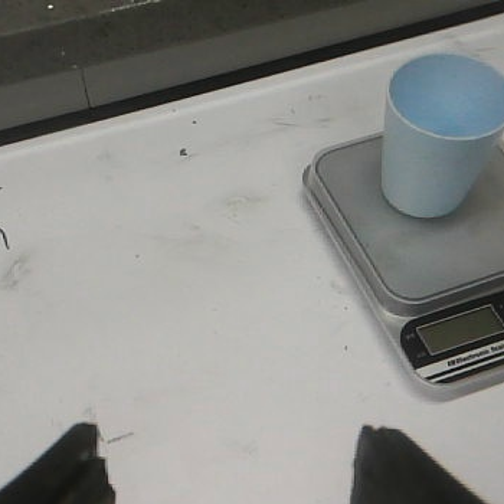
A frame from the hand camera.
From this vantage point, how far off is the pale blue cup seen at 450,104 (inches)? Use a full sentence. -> Seen from the camera, the pale blue cup seen at 450,104 lies at a depth of 18.1 in.
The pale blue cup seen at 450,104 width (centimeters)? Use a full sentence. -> For the pale blue cup seen at 450,104, the width is 6.9 cm.
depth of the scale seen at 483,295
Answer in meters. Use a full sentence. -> The scale seen at 483,295 appears at a camera distance of 0.458 m.
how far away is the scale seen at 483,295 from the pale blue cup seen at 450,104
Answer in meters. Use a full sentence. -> The pale blue cup seen at 450,104 and the scale seen at 483,295 are 0.126 m apart.
